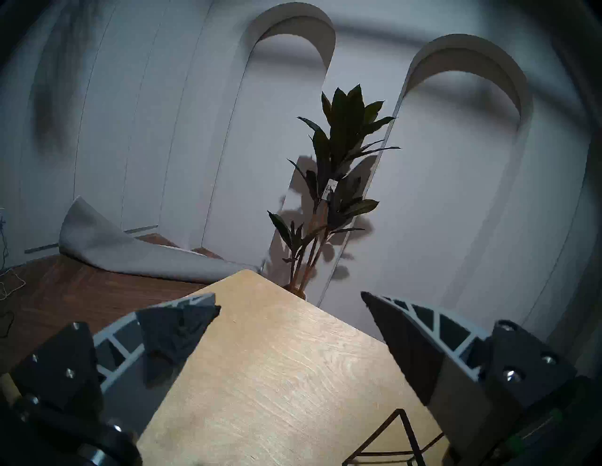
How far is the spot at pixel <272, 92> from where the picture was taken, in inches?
Close to 67.6 inches.
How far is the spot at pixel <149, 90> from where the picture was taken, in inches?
Close to 59.1 inches.
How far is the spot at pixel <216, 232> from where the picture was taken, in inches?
Close to 84.3 inches.
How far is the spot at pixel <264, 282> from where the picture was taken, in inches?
Close to 23.9 inches.
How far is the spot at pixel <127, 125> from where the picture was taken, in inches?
Close to 58.1 inches.
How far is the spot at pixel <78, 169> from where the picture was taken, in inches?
Close to 50.3 inches.
